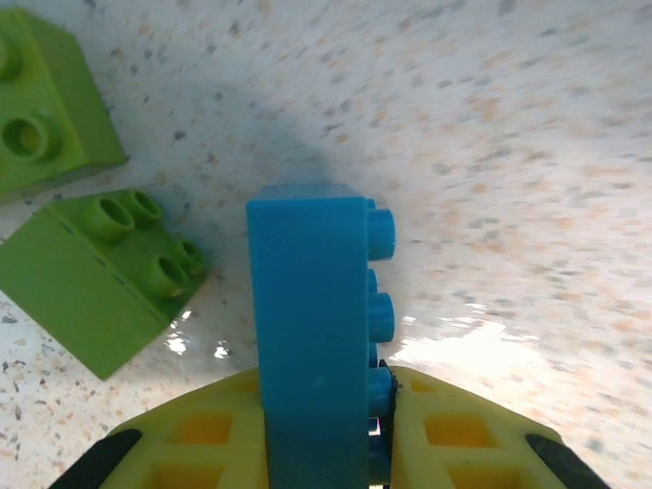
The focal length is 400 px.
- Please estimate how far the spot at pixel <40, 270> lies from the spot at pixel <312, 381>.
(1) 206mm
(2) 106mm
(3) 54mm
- 3
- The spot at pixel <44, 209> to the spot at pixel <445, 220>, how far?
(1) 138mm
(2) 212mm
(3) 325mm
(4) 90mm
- 4
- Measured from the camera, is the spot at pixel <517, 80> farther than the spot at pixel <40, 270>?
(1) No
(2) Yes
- 2
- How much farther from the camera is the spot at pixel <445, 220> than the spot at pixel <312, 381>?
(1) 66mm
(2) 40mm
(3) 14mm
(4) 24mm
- 2
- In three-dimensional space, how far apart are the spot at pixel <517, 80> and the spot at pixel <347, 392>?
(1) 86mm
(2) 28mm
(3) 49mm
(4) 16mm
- 1
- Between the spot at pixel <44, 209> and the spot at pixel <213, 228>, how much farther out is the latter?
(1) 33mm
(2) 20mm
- 1
